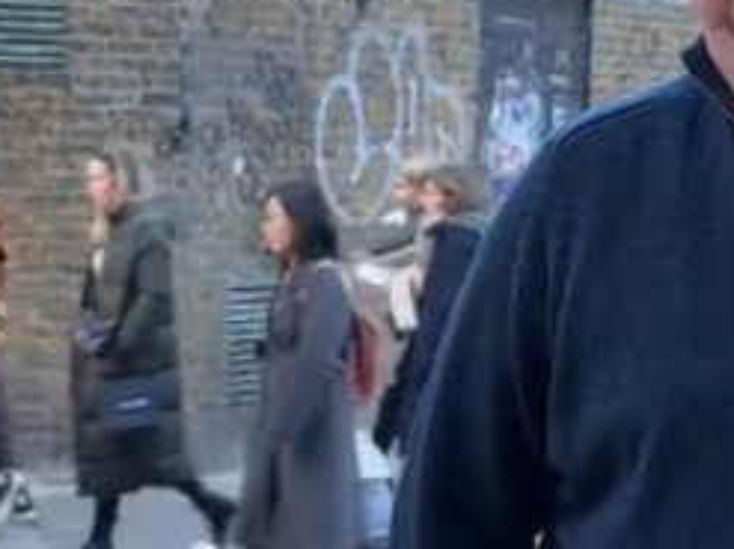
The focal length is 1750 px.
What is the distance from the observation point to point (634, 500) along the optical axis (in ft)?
5.27

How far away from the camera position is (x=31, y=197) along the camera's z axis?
9348mm

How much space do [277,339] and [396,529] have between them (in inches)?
174

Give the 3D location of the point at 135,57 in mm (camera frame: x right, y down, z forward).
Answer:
(-1272, -1191, 9502)

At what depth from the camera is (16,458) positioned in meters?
9.14

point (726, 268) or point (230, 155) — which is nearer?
point (726, 268)

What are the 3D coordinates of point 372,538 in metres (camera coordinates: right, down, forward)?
(0.02, 1.00, 6.69)

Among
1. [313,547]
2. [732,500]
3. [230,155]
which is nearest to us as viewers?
[732,500]

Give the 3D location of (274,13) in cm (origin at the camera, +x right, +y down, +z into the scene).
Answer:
(-54, -153, 1015)

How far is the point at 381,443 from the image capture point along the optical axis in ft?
22.1

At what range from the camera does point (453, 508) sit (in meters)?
1.81

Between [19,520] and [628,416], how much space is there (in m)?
6.74

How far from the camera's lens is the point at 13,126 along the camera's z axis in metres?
9.32

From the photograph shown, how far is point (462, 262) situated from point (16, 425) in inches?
144

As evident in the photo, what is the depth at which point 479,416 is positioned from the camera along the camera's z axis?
177cm

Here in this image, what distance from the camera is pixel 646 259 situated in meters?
1.64

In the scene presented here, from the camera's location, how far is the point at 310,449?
6.22m

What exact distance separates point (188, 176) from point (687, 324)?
8.15 meters

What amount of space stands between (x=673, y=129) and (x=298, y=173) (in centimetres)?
867

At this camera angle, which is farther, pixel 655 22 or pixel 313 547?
pixel 655 22

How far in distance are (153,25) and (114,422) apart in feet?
11.1

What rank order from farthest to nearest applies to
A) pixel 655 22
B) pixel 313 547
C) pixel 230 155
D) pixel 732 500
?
1. pixel 655 22
2. pixel 230 155
3. pixel 313 547
4. pixel 732 500

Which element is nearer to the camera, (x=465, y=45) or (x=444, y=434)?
(x=444, y=434)
